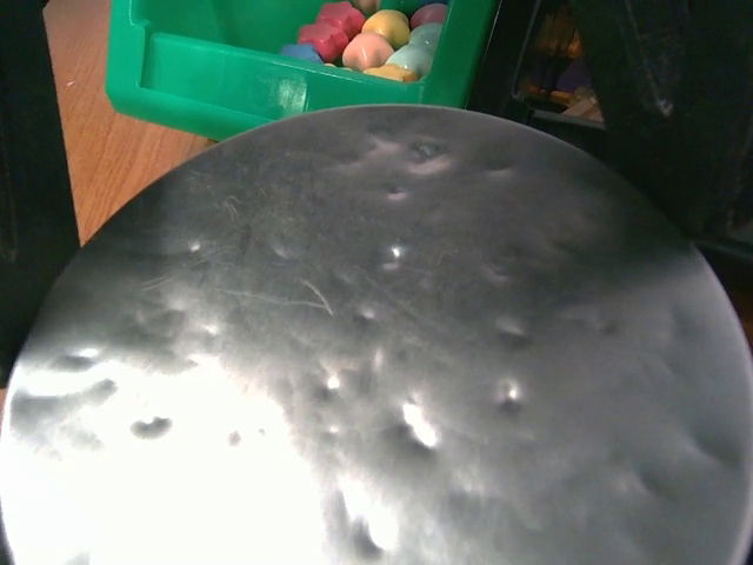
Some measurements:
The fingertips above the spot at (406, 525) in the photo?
Yes.

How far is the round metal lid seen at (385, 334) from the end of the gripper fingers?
The round metal lid seen at (385, 334) is 5.1 centimeters away.

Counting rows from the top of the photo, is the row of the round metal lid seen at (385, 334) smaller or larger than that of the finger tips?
The row number is smaller for the round metal lid seen at (385, 334).

